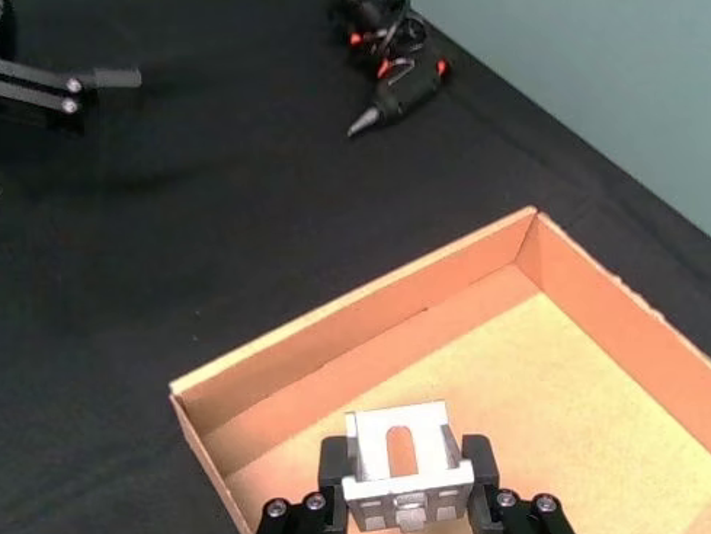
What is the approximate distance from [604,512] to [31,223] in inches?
12.25

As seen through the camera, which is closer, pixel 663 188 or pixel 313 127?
pixel 313 127

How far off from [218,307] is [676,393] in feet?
0.735

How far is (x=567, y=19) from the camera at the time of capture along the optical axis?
0.692m

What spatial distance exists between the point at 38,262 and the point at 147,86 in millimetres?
159

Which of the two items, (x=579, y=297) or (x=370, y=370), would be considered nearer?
(x=370, y=370)

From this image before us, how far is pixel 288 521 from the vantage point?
0.442ft

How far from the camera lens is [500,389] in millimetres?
272

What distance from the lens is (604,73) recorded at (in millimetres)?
678

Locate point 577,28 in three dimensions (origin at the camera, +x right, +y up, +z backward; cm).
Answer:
(26.9, 28.9, -68.5)

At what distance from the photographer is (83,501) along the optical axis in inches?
8.65

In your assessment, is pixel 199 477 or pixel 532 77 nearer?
pixel 199 477

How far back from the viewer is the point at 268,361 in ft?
0.776

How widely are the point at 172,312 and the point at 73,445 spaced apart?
74 mm

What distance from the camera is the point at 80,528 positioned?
21.3cm

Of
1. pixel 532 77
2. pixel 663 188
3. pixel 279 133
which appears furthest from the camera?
pixel 532 77

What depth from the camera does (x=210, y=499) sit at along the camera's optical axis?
22.5 centimetres

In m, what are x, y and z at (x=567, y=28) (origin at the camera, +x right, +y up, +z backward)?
(0.261, 0.294, -0.697)

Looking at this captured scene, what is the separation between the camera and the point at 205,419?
0.233 metres

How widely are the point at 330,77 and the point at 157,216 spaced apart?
0.591 feet

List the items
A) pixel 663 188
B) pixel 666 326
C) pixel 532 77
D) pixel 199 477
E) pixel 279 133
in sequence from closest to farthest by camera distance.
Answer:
1. pixel 199 477
2. pixel 666 326
3. pixel 279 133
4. pixel 663 188
5. pixel 532 77

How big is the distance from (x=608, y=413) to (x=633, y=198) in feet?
0.548

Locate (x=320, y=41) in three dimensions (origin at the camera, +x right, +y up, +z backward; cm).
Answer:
(-2.8, 18.0, -45.6)
